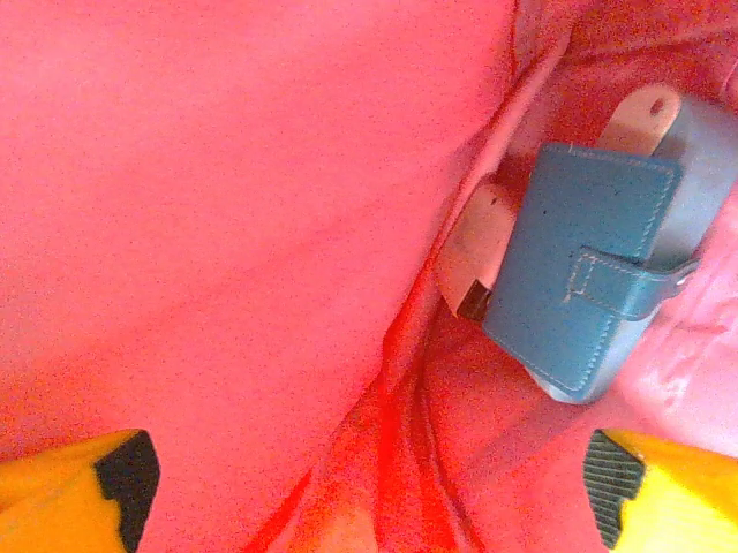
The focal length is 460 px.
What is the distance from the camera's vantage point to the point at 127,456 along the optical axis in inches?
3.25

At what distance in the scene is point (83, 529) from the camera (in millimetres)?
71

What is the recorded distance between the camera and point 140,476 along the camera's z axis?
3.47 inches

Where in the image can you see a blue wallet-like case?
(588, 271)

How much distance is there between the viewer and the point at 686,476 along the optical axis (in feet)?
0.227

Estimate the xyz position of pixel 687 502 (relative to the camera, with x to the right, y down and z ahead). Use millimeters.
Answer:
(47, 32, 66)

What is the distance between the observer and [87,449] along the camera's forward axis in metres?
0.080

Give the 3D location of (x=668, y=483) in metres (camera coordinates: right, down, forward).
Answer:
(0.046, 0.031, 0.070)

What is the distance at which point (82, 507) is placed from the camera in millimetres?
71

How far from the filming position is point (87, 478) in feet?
0.235

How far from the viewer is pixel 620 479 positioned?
82mm
